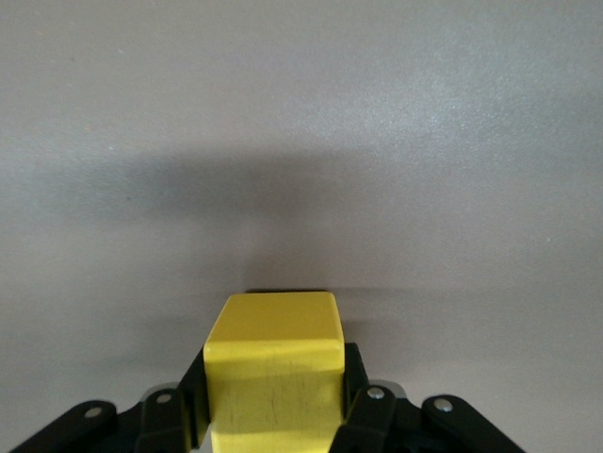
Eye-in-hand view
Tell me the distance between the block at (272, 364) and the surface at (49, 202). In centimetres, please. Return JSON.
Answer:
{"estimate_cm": 14.1}
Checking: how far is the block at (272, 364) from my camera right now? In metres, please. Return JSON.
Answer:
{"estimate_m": 0.127}
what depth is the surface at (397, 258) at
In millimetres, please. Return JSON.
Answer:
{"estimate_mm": 173}
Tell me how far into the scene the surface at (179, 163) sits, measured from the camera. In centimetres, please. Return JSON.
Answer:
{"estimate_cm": 17.2}
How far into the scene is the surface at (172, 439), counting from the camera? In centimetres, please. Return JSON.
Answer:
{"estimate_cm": 8.8}
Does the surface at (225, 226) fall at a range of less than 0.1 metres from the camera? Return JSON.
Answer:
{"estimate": false}
